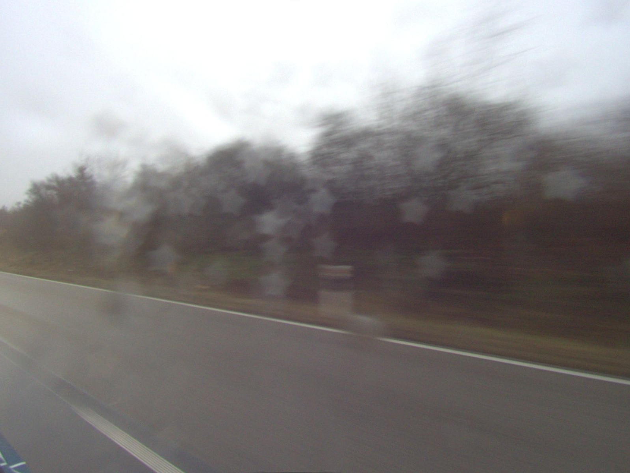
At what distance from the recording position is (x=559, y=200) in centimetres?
902

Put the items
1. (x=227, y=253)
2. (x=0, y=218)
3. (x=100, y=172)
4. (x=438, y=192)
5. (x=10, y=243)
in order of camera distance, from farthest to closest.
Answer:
(x=0, y=218) → (x=10, y=243) → (x=100, y=172) → (x=227, y=253) → (x=438, y=192)

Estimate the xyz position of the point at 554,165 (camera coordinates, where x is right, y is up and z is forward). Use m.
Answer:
(5.47, 1.59, 9.27)

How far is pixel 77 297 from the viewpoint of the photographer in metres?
10.7

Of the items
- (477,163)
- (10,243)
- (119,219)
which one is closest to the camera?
(477,163)

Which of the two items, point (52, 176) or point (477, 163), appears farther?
point (52, 176)

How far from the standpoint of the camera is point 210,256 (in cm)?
1603

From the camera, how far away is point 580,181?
865cm

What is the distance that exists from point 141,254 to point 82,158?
10.7 metres

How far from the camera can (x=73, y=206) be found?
28.6 m

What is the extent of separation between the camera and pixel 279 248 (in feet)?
45.8

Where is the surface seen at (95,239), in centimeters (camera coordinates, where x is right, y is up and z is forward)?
(-1425, -21, 2478)

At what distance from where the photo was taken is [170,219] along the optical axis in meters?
19.8

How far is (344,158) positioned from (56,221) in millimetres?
27725

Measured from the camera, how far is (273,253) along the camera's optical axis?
556 inches

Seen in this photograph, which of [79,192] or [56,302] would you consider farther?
[79,192]

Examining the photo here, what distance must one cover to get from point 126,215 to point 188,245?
7.28 meters

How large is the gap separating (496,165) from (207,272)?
34.3 feet

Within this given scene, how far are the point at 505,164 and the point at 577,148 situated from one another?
1832 millimetres

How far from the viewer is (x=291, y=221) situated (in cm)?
1308

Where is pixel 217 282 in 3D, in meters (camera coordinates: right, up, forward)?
(-3.44, -1.56, 13.60)

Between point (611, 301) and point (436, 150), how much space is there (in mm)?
6116

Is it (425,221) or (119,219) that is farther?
(119,219)
